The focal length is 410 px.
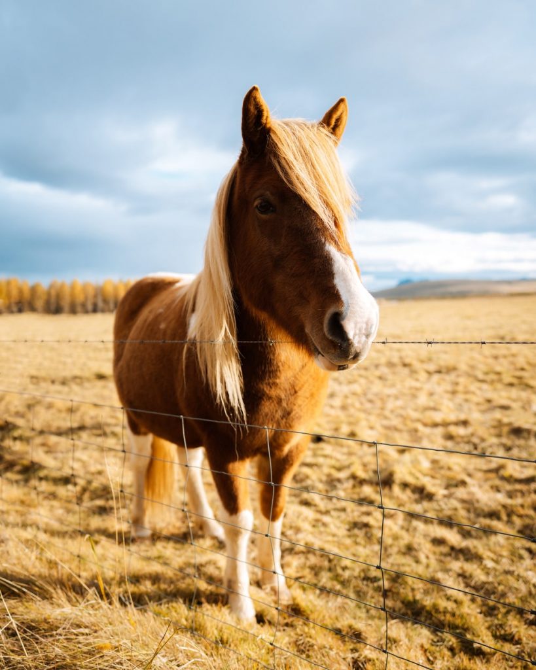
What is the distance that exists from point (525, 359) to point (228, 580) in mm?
10540

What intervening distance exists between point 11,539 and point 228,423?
7.22 feet

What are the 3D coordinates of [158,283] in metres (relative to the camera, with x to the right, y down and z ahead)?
(-1.15, -0.54, 4.29)

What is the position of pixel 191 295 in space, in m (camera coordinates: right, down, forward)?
(-0.52, -0.27, 2.78)

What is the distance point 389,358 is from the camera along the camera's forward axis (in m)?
11.9

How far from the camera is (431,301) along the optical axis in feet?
200

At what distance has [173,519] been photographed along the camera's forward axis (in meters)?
4.06

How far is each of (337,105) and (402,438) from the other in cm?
511

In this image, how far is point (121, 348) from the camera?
400cm

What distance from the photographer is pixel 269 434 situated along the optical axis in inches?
95.0

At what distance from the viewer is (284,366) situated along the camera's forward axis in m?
2.29

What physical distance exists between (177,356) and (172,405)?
0.39m

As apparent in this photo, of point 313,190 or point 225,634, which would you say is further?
point 225,634

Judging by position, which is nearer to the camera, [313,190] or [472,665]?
[313,190]

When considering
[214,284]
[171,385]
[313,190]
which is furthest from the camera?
[171,385]

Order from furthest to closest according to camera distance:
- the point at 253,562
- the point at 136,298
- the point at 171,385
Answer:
the point at 136,298 > the point at 253,562 > the point at 171,385

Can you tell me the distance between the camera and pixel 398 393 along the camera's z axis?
8.50 m

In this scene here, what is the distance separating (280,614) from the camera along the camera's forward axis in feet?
9.00

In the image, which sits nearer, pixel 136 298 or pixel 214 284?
pixel 214 284

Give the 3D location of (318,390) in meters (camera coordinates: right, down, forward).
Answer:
(0.32, 0.35, 2.58)

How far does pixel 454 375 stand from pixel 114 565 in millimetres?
8765

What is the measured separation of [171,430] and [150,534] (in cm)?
149

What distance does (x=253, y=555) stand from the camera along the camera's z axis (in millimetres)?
3422
